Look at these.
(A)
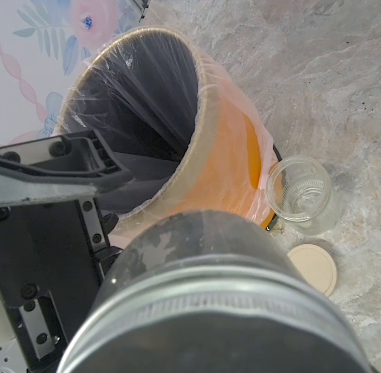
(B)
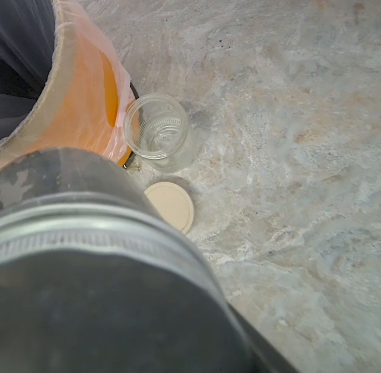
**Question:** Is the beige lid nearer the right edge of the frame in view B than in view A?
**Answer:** no

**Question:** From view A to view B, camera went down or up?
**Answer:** down

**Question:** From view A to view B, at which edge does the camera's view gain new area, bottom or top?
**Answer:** bottom

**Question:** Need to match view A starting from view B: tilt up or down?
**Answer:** up

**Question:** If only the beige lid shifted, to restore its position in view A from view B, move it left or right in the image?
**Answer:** right

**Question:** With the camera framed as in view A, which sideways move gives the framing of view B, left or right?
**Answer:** right

